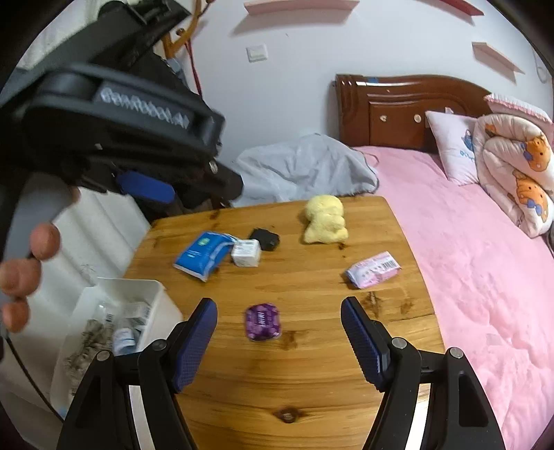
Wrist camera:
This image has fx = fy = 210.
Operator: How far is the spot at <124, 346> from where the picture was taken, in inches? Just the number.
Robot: 8.1
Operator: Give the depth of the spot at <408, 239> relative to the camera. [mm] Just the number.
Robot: 511
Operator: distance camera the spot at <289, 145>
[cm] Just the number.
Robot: 77.6
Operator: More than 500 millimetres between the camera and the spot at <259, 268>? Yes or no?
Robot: No.
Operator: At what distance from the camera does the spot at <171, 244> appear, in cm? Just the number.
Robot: 46.2
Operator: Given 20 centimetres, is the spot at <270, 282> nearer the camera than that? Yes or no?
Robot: No.
